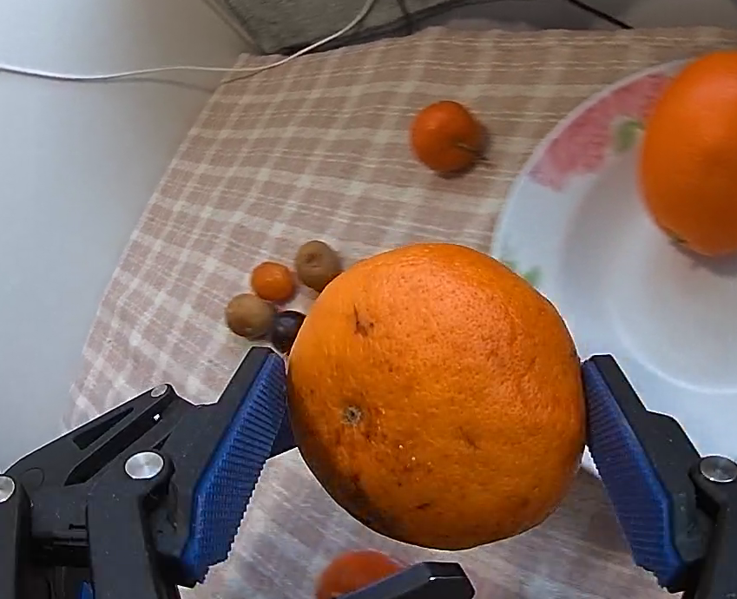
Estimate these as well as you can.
- distance from camera to point (693, 382): 7 inches.
- Euclidean distance point (693, 382) to point (232, 169): 15 inches.
- extra depth of point (232, 169) over point (332, 269): 5 inches.
- more distant: point (120, 161) or point (289, 179): Point (120, 161).
- point (22, 243) depth: 16 inches.
- point (19, 245) range from camera: 16 inches.
